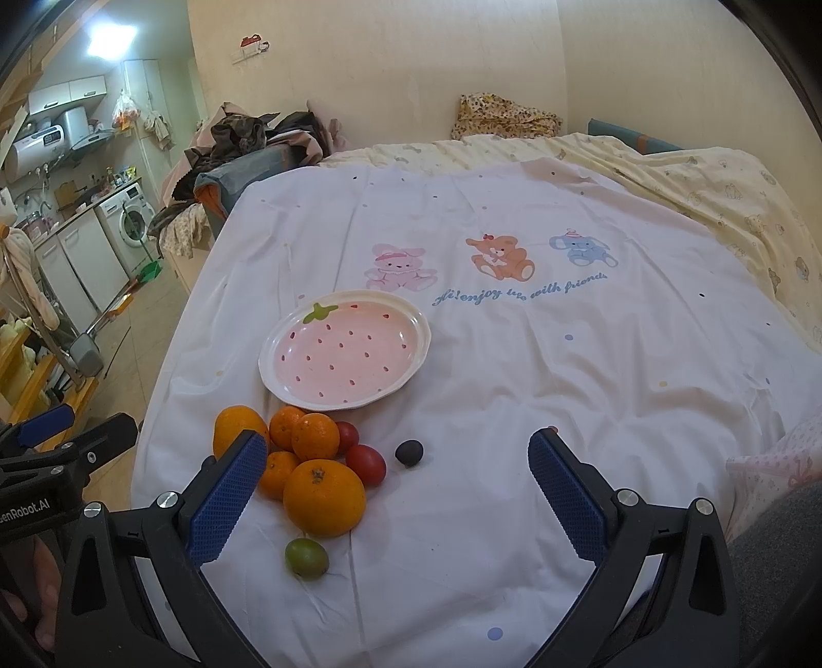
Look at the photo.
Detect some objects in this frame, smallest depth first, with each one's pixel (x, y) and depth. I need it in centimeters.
green fruit: [305, 557]; 17.3 cm
orange fruit: [323, 498]; 19.6 cm
orange fruit: [315, 435]; 23.9 cm
orange fruit: [280, 465]; 24.0 cm
red tomato: [370, 466]; 24.2 cm
orange fruit: [231, 421]; 24.7 cm
black round fruit: [410, 452]; 25.3 cm
red tomato: [349, 435]; 26.7 cm
orange fruit: [281, 425]; 26.8 cm
pink strawberry plate: [352, 349]; 37.8 cm
pile of clothes: [189, 199]; 74.5 cm
green dustpan: [152, 270]; 198.5 cm

